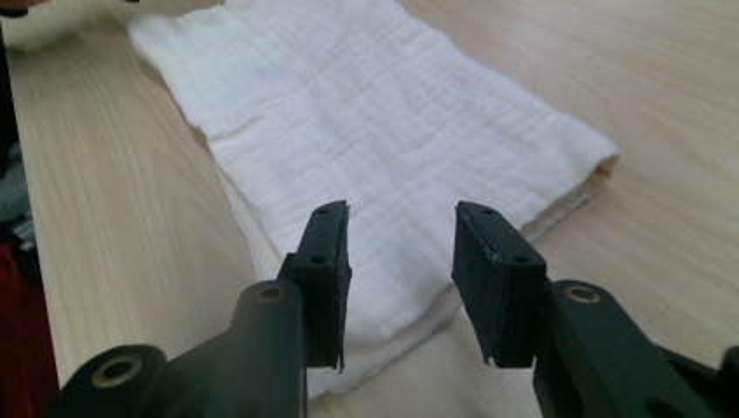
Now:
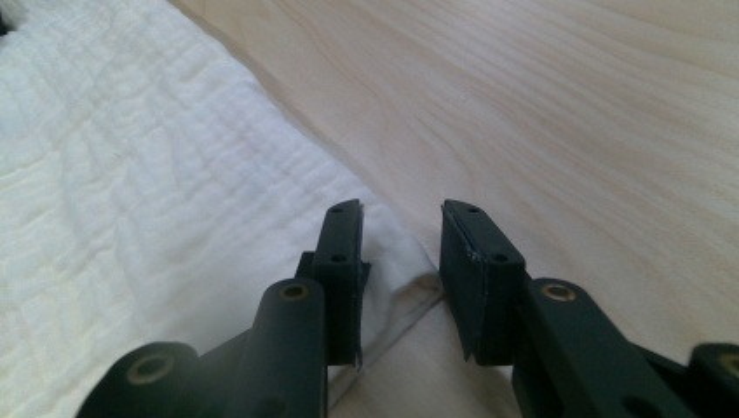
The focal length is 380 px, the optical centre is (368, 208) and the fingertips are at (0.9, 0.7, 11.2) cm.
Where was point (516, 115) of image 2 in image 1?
[636, 66]
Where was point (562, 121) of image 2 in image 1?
[673, 68]
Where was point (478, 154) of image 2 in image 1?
[610, 90]
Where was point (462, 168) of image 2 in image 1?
[599, 98]
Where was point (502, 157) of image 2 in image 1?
[630, 91]
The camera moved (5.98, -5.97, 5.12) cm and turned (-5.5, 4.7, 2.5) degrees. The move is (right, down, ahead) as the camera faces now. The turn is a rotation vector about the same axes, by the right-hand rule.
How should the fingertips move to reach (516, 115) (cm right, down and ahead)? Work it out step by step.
Match in image 1: (636, 66)
Lens distortion: small
Without the rotation = (636, 66) rotated by (5.5, -4.7, -2.5) degrees = (595, 21)
Shift in y = 21 − 115 = -94 px
Pixels from centre = 21 − 208 = -187 px
Depth = (focal length × move down − pixels from centre × move ahead) / shift = (380 × (-5.97) − (-187) × 5.12) / (-94) = (-2268.6 − (-957.44)) / (-94) = -1311.16 / (-94) = 13.9 cm
Right of the camera = (x − centre x) × depth / focal length = (516 − 368) × 13.9 / 380 = 5.4 cm
Down from the camera = (y − centre y) × depth / focal length = (115 − 208) × 13.9 / 380 = -3.4 cm
Offset = (right, down, depth) − fingertips = (5.4, -3.4, 13.9) − (0.9, 0.7, 11.2) = (4.5, -4.1, 2.7) cm
If I closed now, would that point be between the fingertips? no
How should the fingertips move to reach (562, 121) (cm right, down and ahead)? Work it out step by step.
Match in image 1: (673, 68)
Lens distortion: small
Without the rotation = (673, 68) rotated by (5.5, -4.7, -2.5) degrees = (629, 22)
Shift in y = 22 − 121 = -99 px
Pixels from centre = 22 − 208 = -186 px
Depth = (focal length × move down − pixels from centre × move ahead) / shift = (380 × (-5.97) − (-186) × 5.12) / (-99) = (-2268.6 − (-952.32)) / (-99) = -1316.28 / (-99) = 13.3 cm
Right of the camera = (x − centre x) × depth / focal length = (562 − 368) × 13.3 / 380 = 6.8 cm
Down from the camera = (y − centre y) × depth / focal length = (121 − 208) × 13.3 / 380 = -3.0 cm
Offset = (right, down, depth) − fingertips = (6.8, -3.0, 13.3) − (0.9, 0.7, 11.2) = (5.9, -3.7, 2.1) cm
If I closed now, would that point be between the fingertips? no
